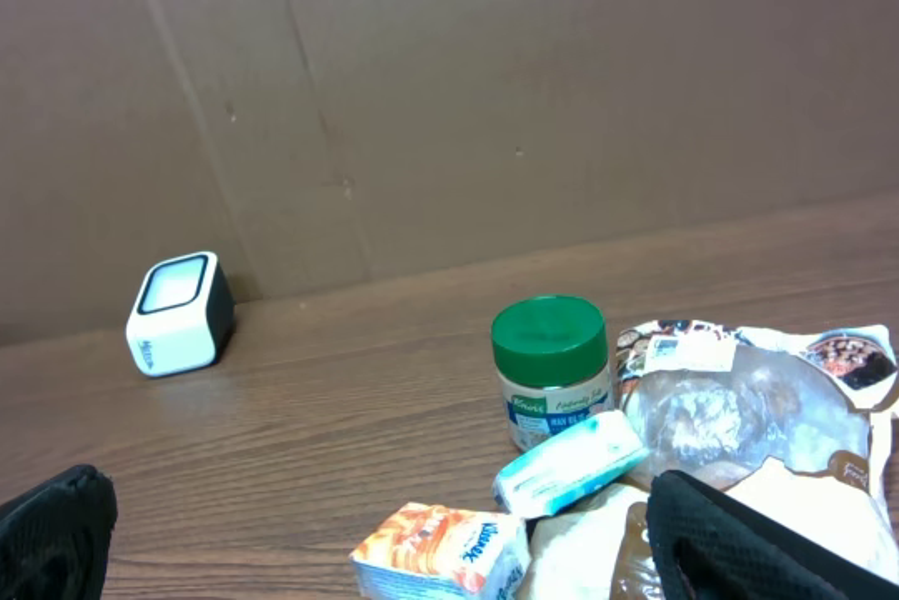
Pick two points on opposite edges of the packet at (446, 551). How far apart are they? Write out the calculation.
True size ≈ 8.4 cm
Endpoints: (353, 551), (526, 551)
Apparent size = 526 − 353 = 173 px
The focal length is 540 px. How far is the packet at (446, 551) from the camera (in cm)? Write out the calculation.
Distance from the camera = focal length × true size ÷ apparent size = 540 × 8.4 ÷ 173 = 26.2 cm
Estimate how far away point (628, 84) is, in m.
0.515
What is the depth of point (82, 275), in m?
0.736
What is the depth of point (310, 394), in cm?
46.9
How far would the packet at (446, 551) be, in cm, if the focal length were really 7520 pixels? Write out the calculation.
Distance from the camera = focal length × true size ÷ apparent size = 7520 × 8.4 ÷ 173 = 365.1 cm
